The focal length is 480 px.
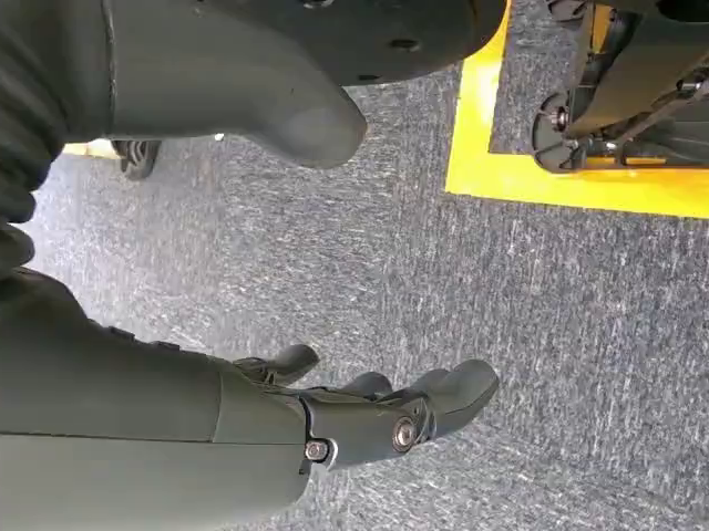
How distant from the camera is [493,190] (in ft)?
1.912

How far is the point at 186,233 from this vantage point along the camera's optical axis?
1.079 m

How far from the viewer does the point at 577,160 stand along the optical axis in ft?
1.628

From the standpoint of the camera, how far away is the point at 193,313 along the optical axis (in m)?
1.057

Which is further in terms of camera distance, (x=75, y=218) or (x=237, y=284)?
(x=75, y=218)

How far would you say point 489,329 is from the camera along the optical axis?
0.583 meters

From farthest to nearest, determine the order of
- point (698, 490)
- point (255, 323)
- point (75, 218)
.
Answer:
1. point (75, 218)
2. point (255, 323)
3. point (698, 490)

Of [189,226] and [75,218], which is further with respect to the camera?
[75,218]

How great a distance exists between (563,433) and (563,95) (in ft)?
1.222

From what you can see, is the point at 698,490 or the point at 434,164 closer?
the point at 698,490

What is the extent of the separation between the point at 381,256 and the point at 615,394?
1.141 feet

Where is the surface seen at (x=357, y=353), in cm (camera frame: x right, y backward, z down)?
(0.5, -73.0, 13.4)

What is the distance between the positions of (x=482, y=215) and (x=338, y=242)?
0.251 metres

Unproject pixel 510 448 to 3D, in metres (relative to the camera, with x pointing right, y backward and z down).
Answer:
(0.185, -0.561, 0.218)

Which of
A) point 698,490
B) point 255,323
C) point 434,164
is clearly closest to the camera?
point 698,490

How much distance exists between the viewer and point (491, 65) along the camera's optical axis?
23.05 inches

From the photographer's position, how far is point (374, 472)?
0.701m

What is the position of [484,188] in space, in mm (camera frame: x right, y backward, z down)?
(162, -592, -96)

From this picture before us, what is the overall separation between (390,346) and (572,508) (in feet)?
0.969

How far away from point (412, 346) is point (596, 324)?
0.244 m

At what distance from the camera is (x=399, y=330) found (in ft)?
2.220

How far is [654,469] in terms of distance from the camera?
18.10 inches

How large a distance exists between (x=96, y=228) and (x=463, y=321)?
1.225 m
